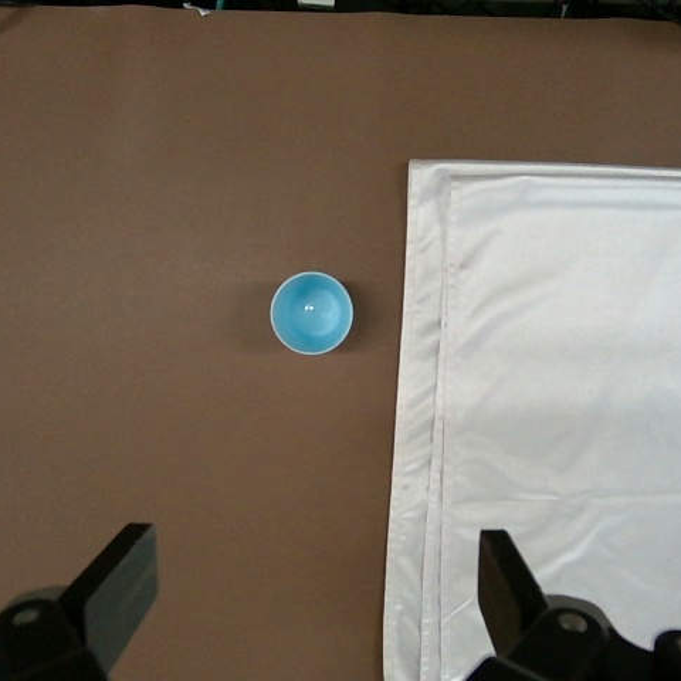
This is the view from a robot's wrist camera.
The in-plane displacement between the gripper axis and the cup amounts to 4 cm to the left and 6 cm up.
Along where the gripper points, the separation between its tips and the cup is 43 cm.
